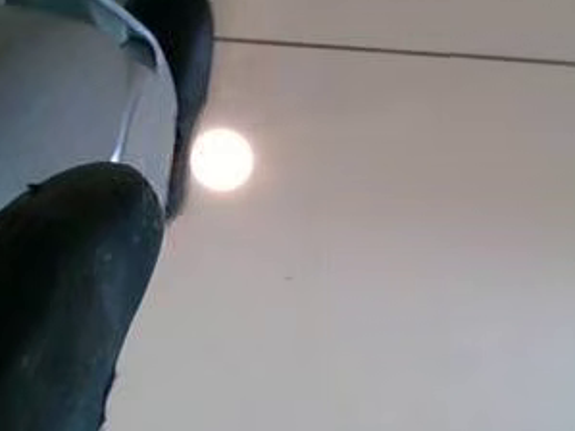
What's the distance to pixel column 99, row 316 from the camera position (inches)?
3.3 in.

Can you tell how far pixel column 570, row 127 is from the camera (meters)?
0.613 m.

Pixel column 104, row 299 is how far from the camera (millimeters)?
85 mm.

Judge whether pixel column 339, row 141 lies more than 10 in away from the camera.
Yes.

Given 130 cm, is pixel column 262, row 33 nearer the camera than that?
Yes.

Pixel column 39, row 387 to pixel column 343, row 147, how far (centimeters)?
54.3 cm.

